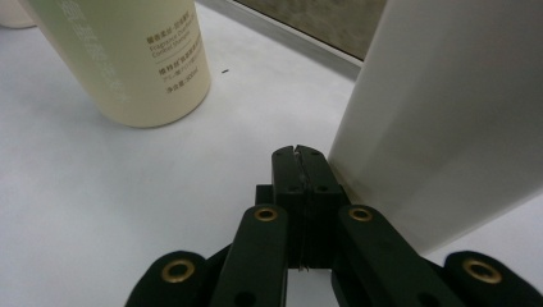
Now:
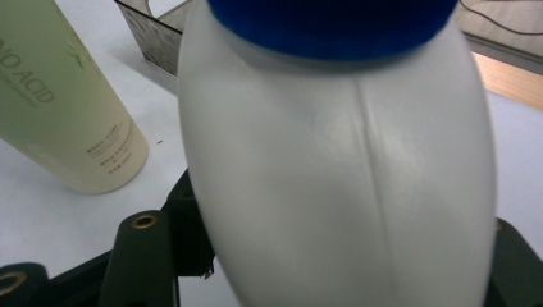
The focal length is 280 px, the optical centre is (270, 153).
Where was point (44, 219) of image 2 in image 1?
[69, 157]
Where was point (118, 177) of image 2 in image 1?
[177, 102]
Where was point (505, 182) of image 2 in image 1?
out of view
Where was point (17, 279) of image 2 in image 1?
on the gripper
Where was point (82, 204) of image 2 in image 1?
[123, 140]
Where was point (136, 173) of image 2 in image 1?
[198, 104]
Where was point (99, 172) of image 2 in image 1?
[156, 85]
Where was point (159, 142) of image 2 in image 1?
[224, 71]
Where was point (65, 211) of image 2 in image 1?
[99, 148]
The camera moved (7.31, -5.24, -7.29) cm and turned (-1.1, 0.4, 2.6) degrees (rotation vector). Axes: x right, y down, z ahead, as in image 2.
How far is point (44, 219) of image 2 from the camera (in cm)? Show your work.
In image 1: (69, 157)
Lens distortion: small
With the camera's turn undone = (69, 157) rotated by (1.1, -0.4, -2.6) degrees = (66, 161)
Parallax in y = 161 - 219 = -58 px
Pixels from centre = 161 - 153 = 8 px
Depth = (focal length × move down - pixels from centre × move ahead) / parallax = (280 × (-5.24) - 8 × (-7.29)) / (-58) = (-1467.2 - (-58.32)) / (-58) = -1408.88 / (-58) = 24.3 cm
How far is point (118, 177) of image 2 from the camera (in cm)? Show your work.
In image 1: (177, 102)
Lens distortion: small
With the camera's turn undone = (177, 102) rotated by (1.1, -0.4, -2.6) degrees = (172, 101)
Parallax in y = 101 - 177 = -76 px
Pixels from centre = 101 - 153 = -52 px
Depth = (focal length × move down - pixels from centre × move ahead) / parallax = (280 × (-5.24) - (-52) × (-7.29)) / (-76) = (-1467.2 - 379.08) / (-76) = -1846.28 / (-76) = 24.3 cm
